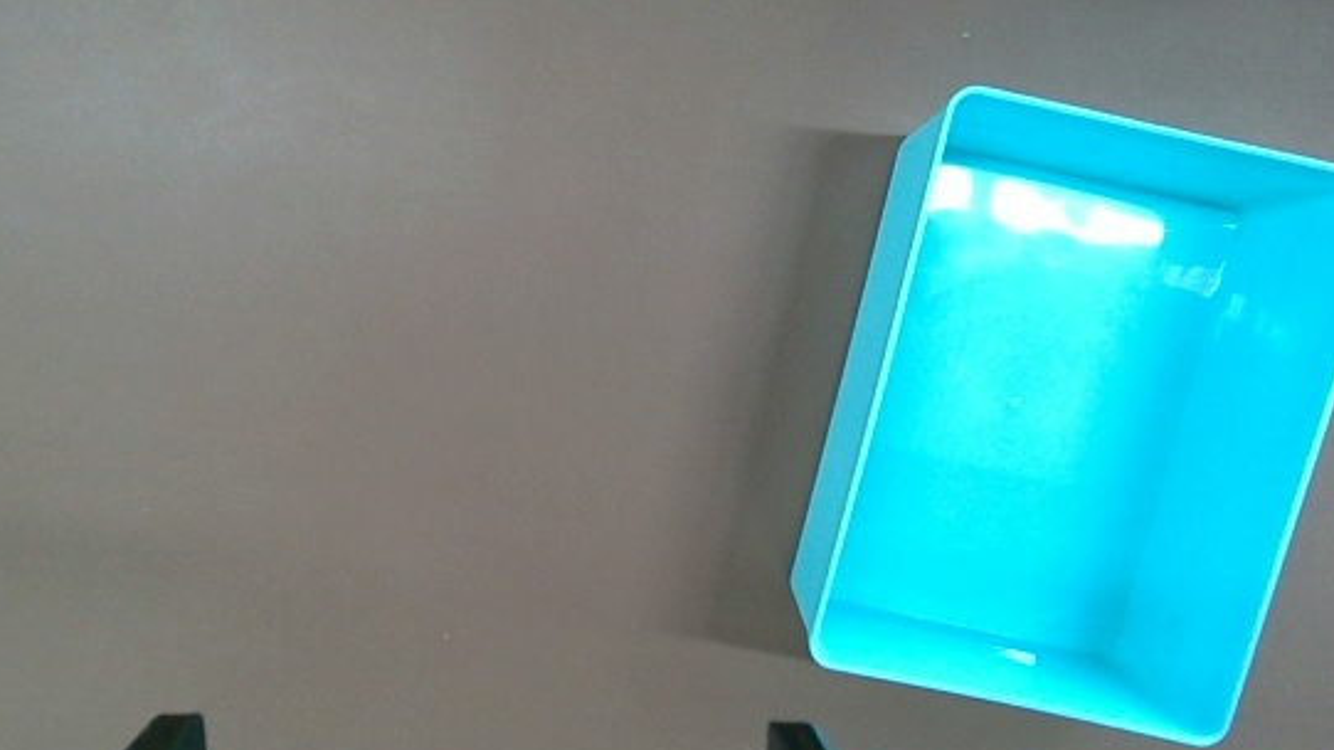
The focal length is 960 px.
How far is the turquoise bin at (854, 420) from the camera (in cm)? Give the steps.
Real size ≈ 31.9 cm
Opposite edges: (1007, 705), (1156, 127)
Size in pixels = √((1156 - 1007)² + (705 - 127)²) = 597 px
Distance from the camera = focal length · real size / size in pixels = 960 · 31.9 / 597 = 51.3 cm
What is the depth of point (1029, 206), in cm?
59.1
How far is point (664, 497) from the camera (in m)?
0.62
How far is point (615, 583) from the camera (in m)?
0.63
